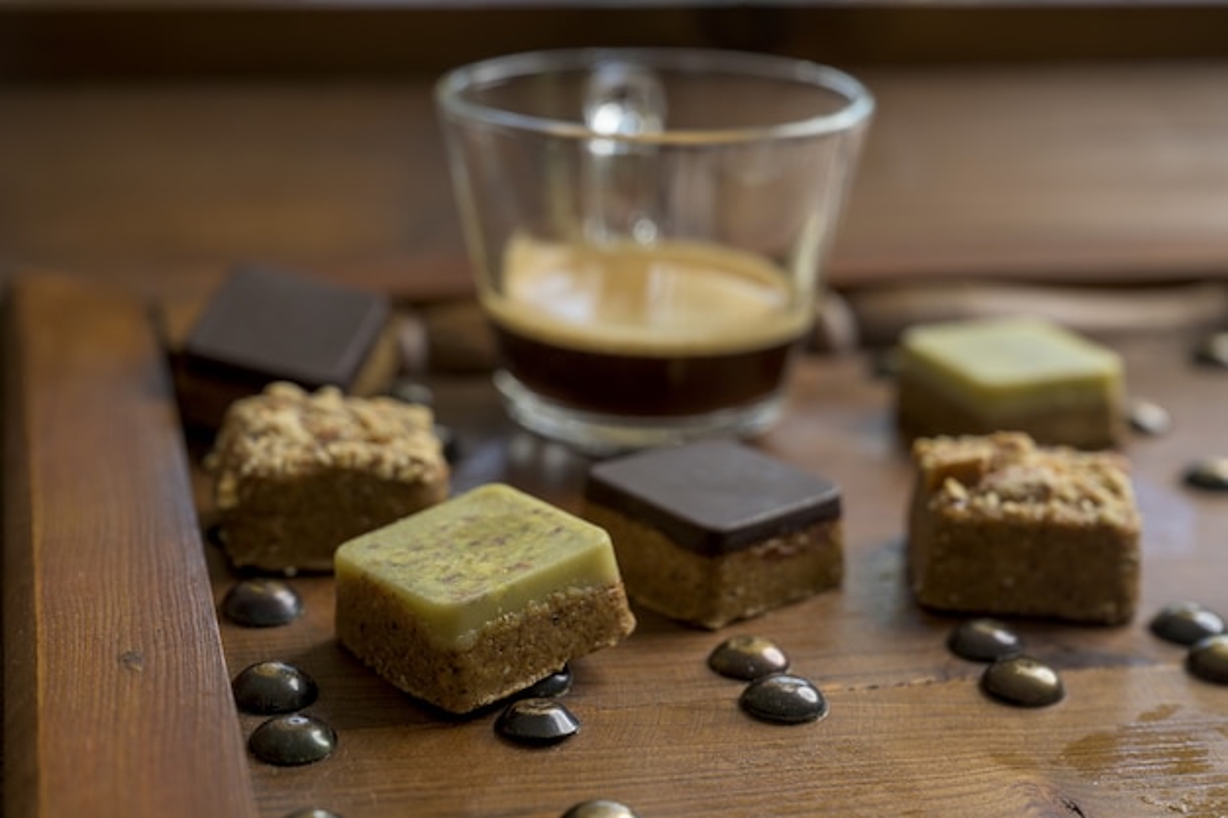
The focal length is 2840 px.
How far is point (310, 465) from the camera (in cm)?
37.9
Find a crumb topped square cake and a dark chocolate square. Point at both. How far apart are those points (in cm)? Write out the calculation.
Crumb topped square cake: at (318, 473), depth ≈ 37.9 cm
Dark chocolate square: at (713, 495), depth ≈ 37.7 cm
Offset across the image ≈ 5.3 cm
Depth offset = 37.9 - 37.7 = 0.2 cm
Total distance = sqrt(offset across the image^2 + depth offset^2) = sqrt(5.3^2 + 0.2^2) = 5.3 cm
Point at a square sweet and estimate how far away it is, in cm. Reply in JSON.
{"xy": [477, 597], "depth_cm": 34.1}
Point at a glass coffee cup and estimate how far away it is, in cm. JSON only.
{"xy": [648, 230], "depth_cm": 45.3}
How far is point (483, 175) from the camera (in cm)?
43.6
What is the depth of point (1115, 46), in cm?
56.3
